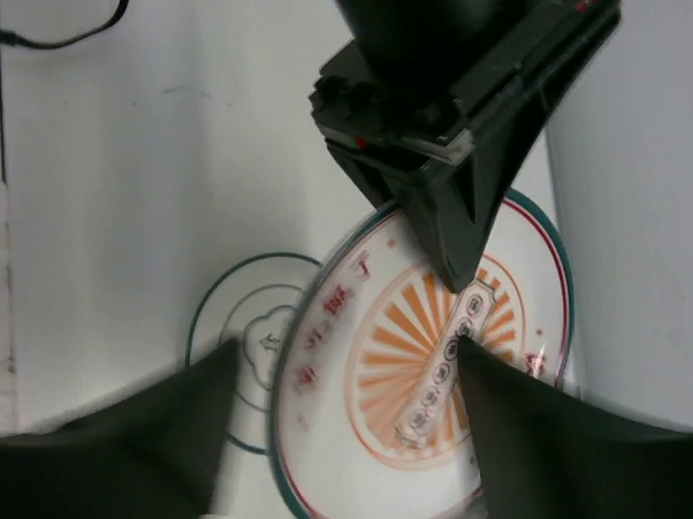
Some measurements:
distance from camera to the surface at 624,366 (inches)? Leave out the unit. 26.8
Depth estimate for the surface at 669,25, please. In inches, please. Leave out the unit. 24.8
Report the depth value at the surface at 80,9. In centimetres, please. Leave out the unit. 35.5
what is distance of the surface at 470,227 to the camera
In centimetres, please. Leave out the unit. 17.7
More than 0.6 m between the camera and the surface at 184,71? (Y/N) N
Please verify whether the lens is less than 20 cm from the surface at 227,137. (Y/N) N
